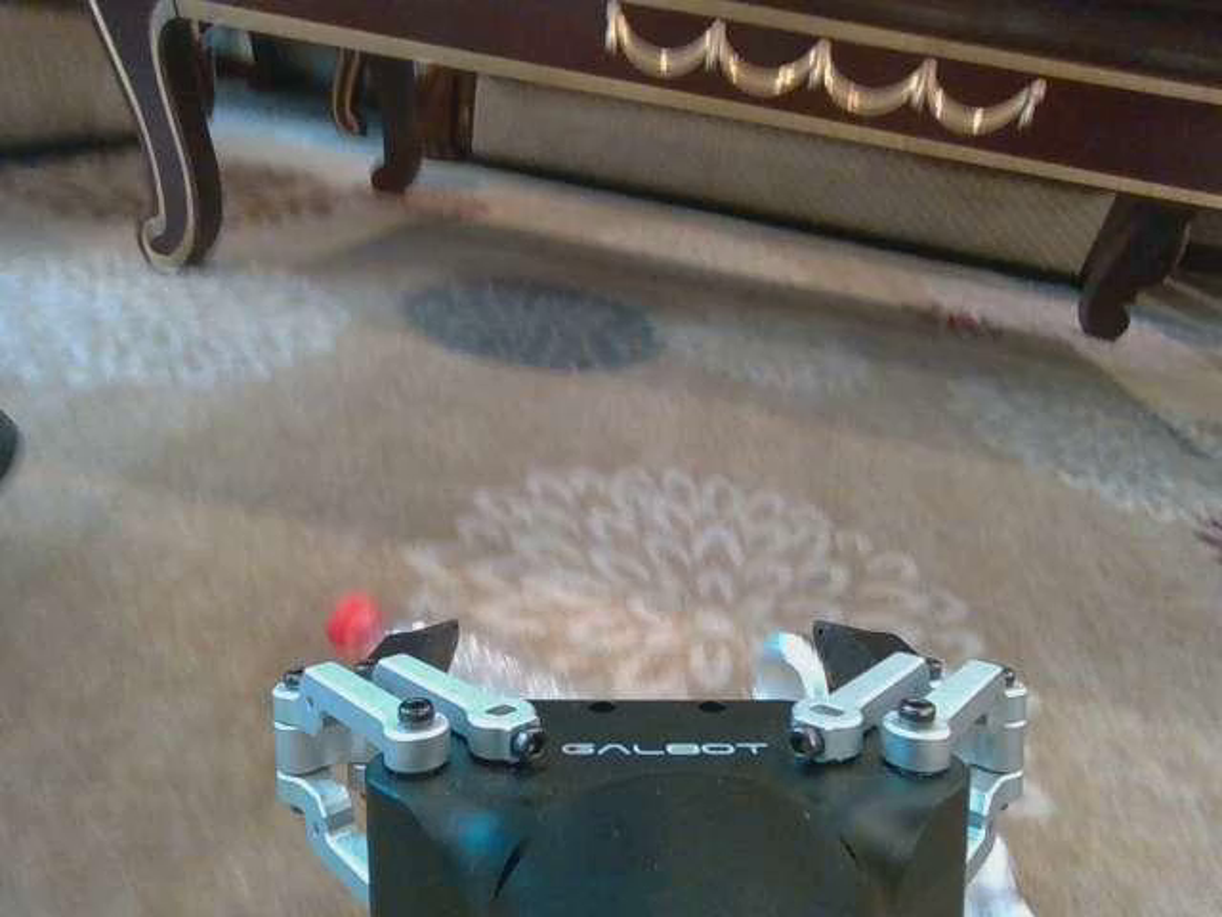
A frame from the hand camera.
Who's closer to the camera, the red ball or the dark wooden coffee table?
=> red ball
